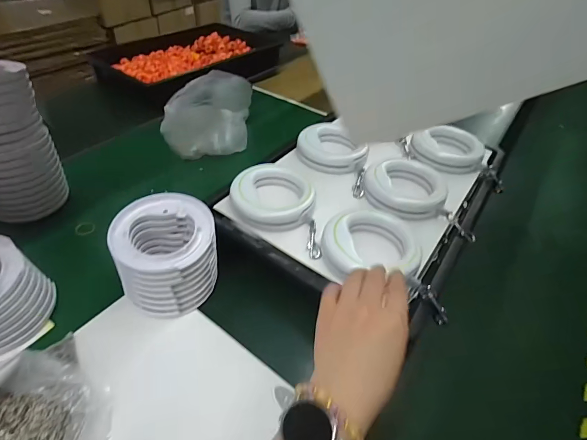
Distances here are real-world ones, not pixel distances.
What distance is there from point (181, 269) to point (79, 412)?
0.19 metres

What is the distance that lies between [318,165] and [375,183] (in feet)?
0.38

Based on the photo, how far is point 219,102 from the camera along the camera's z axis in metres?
0.82

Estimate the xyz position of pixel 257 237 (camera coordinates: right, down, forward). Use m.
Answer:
(-0.053, 0.026, 0.501)

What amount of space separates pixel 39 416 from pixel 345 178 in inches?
21.31

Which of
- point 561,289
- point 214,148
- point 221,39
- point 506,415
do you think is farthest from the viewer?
point 561,289

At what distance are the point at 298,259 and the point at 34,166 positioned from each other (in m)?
0.47

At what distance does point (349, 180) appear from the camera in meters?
0.62

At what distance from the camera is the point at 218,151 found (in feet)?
2.54

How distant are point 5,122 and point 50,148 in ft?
0.27

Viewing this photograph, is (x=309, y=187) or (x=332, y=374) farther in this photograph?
(x=309, y=187)

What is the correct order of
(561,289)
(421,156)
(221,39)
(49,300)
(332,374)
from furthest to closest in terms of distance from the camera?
(561,289) > (221,39) > (421,156) > (49,300) > (332,374)

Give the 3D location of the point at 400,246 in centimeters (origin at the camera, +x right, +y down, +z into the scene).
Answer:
(14.9, 3.8, 50.2)

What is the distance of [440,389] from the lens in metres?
1.00

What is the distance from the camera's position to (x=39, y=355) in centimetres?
38.3

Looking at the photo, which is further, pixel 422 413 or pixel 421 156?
pixel 422 413

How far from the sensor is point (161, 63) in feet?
3.55

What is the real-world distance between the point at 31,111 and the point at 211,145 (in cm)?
34.4

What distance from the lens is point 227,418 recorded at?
476mm

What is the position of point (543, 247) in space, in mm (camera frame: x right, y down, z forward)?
(1049, 115, 1539)

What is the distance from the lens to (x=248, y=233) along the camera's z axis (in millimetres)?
504

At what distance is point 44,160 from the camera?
1.901ft
